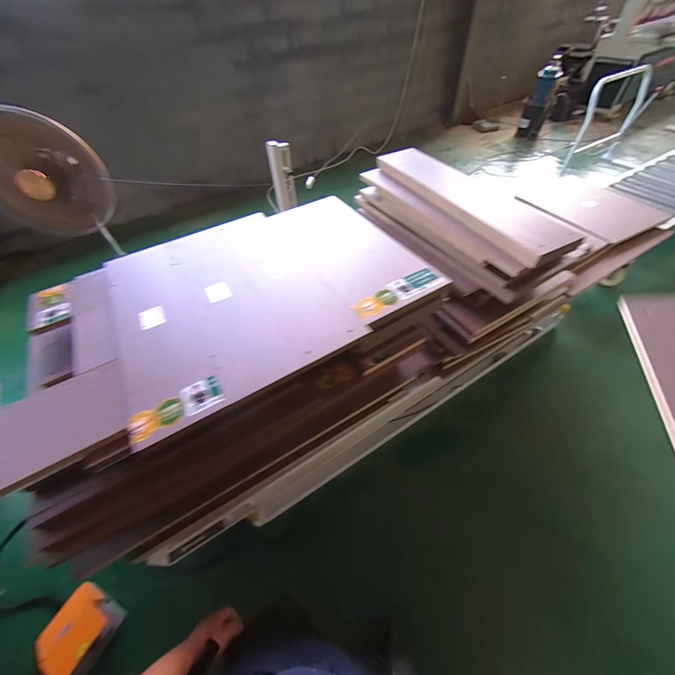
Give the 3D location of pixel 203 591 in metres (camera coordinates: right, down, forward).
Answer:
(-0.587, 1.114, 1.291)

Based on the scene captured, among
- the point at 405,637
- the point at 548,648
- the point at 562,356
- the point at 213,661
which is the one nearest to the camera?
the point at 213,661

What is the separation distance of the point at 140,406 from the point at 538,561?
4.998 ft

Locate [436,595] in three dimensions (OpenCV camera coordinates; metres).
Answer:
(0.433, 1.125, 1.285)

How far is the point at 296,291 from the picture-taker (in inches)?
27.08

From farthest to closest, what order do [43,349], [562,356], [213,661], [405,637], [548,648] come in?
[562,356] > [405,637] > [548,648] > [43,349] > [213,661]

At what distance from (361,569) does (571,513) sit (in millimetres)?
927

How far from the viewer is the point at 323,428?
2.533ft

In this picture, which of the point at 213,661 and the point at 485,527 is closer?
the point at 213,661

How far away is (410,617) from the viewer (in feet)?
4.08

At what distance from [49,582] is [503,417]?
202.9cm

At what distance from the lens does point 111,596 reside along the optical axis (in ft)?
3.84

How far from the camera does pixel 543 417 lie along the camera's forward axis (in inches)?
54.85

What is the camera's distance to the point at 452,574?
1.28 m

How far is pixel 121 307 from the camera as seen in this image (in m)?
0.71

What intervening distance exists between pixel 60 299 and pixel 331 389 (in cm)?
77.6

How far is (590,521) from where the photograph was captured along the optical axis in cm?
119.6

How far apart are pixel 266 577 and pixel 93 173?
2.19m

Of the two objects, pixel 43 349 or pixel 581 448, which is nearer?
pixel 43 349

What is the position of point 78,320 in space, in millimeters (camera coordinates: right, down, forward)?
(-633, -42, 720)

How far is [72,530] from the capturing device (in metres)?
0.54

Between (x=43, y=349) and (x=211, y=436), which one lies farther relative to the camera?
(x=43, y=349)

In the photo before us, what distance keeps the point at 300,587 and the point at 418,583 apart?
0.54 m
